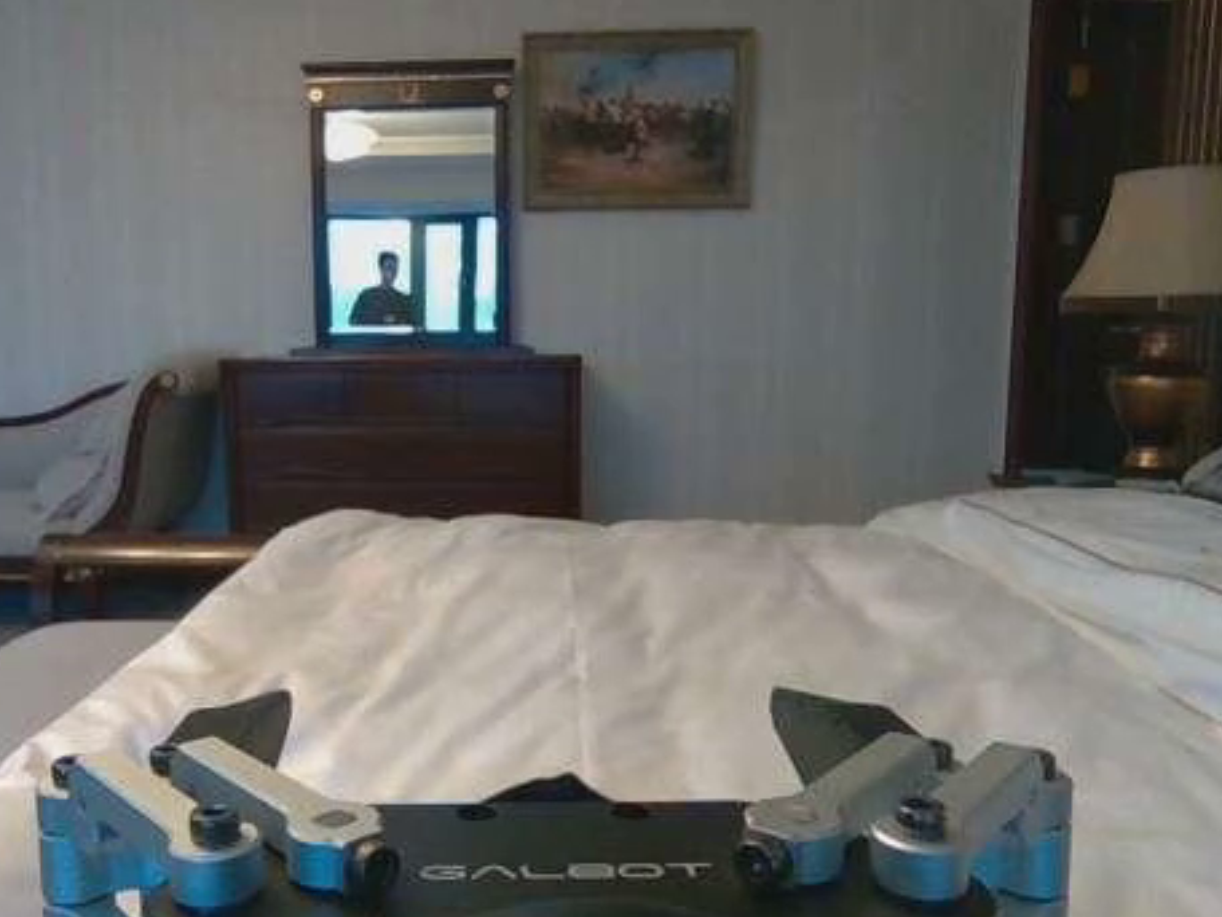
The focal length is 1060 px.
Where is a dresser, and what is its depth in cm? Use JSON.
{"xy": [438, 435], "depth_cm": 336.2}
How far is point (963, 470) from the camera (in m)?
3.789
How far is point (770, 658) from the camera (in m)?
1.107
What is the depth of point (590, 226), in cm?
373.8
